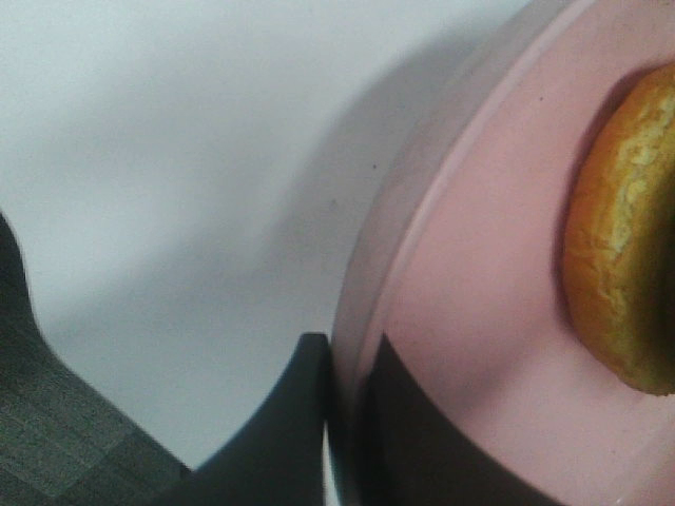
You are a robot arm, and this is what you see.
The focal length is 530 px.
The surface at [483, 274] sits 0.114 metres from the camera.
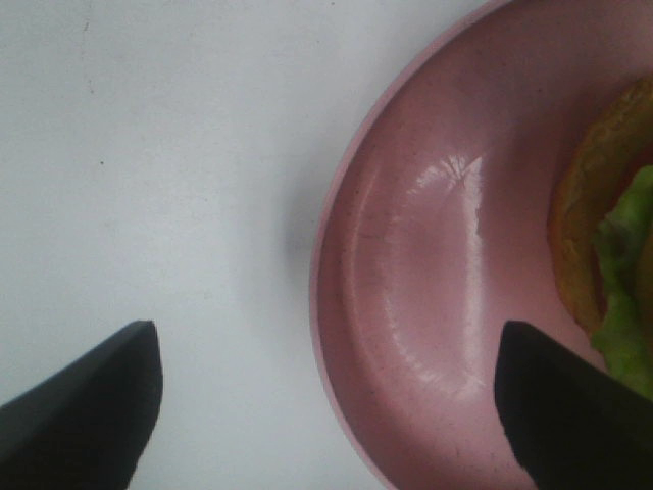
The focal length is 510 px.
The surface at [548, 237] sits 0.190 metres from the camera.
